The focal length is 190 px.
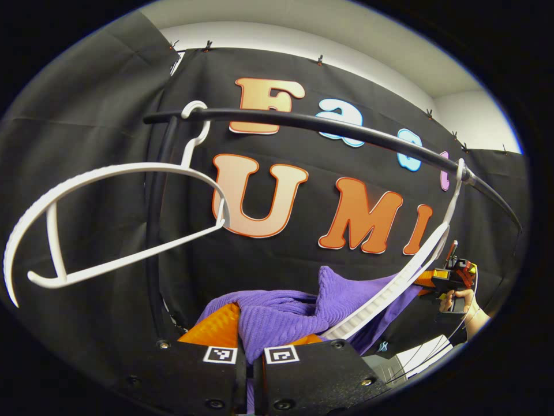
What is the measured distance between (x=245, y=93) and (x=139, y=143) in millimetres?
450

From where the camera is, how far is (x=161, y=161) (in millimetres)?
167

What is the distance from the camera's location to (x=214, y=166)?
587 mm

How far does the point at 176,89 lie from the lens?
53.0 cm

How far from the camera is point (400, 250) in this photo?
71.9 cm

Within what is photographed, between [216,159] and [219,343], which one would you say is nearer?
[219,343]

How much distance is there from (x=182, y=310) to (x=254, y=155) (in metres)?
0.83

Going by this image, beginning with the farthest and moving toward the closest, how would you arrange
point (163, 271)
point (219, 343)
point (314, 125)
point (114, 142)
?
point (163, 271)
point (114, 142)
point (314, 125)
point (219, 343)

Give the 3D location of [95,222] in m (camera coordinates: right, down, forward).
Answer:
(-0.504, 0.045, 0.327)

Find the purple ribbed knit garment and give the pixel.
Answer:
(287, 315)

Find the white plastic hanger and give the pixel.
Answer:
(403, 283)

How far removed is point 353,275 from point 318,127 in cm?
71.3

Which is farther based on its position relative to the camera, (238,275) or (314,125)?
(238,275)

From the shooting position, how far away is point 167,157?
0.558 ft

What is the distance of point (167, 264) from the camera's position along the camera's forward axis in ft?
2.05

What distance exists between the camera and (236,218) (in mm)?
598

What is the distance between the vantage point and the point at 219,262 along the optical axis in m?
0.63

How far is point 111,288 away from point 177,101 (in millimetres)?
824

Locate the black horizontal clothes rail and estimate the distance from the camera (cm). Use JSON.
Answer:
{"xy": [322, 124], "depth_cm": 15.5}

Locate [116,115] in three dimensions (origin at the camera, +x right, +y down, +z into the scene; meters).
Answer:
(-0.483, -0.338, 0.336)
